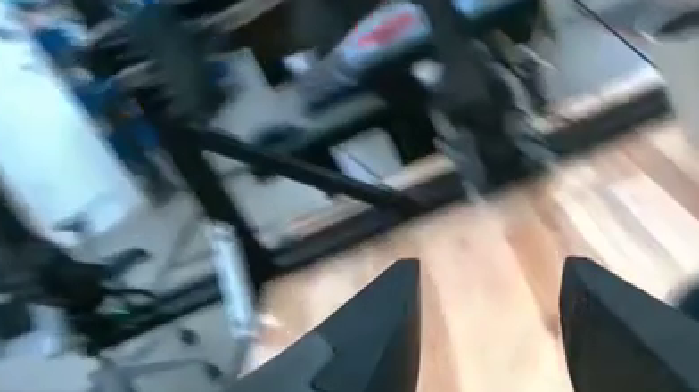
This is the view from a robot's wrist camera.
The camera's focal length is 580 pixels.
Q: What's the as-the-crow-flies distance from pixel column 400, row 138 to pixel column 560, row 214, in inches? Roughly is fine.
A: It's about 26in.
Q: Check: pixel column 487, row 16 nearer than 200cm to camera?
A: Yes
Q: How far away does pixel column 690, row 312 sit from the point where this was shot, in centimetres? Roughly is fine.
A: 42cm, roughly.
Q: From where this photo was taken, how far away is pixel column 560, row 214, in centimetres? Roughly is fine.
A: About 63cm.
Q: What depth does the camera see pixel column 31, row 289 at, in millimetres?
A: Roughly 947mm from the viewpoint.
